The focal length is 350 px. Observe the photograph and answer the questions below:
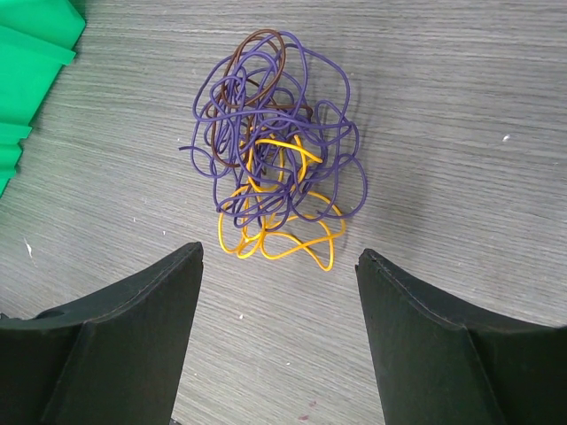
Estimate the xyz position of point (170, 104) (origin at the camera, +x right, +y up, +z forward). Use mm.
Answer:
(-89, 83, 268)

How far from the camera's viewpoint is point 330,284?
23.3 cm

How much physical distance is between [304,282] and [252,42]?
0.550 ft

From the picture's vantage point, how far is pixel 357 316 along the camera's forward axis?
22.9 cm

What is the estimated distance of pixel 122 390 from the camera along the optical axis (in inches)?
3.11

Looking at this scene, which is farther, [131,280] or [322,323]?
[322,323]

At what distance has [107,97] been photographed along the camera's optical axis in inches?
11.62

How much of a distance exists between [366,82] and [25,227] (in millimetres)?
379

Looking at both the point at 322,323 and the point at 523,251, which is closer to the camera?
the point at 523,251

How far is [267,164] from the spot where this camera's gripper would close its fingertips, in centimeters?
8.1

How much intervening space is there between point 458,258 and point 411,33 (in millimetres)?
131

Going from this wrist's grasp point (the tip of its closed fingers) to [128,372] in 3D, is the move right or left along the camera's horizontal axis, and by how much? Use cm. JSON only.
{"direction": "left", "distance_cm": 3.4}

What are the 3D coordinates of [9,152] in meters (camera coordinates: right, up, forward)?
(-0.272, 0.059, 0.339)

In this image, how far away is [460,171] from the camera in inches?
7.57

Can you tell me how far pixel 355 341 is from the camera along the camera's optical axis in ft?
0.76

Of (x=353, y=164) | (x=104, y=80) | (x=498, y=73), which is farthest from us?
(x=104, y=80)

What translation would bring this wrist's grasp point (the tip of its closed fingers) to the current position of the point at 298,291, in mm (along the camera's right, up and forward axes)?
(12, -38, 95)

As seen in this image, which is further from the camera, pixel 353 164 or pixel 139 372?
pixel 353 164

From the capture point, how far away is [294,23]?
0.22 m

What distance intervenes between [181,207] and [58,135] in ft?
0.52

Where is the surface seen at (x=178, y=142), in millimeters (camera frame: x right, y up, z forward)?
(-83, 55, 270)

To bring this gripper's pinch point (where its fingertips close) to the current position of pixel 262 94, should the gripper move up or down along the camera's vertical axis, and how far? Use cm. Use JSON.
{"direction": "up", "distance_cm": 7.9}

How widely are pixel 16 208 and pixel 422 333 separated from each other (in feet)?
1.43

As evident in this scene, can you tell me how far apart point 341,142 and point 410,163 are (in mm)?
44

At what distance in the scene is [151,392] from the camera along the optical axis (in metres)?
0.10

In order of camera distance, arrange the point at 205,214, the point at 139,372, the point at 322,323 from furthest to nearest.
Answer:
the point at 205,214, the point at 322,323, the point at 139,372

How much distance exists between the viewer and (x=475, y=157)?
0.19 m
